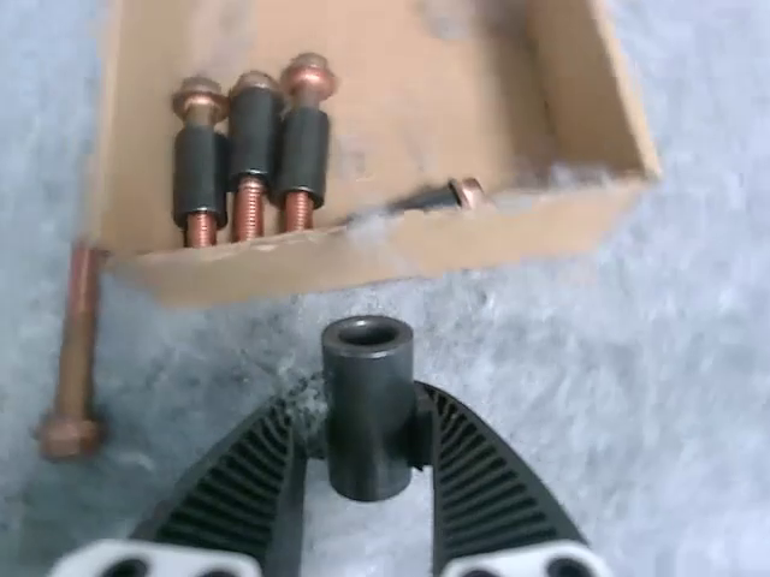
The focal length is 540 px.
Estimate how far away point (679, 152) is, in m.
0.215
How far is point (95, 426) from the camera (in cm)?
17.2
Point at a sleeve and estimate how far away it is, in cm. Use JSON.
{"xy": [367, 362], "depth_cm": 10.1}
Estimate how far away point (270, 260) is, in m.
0.158
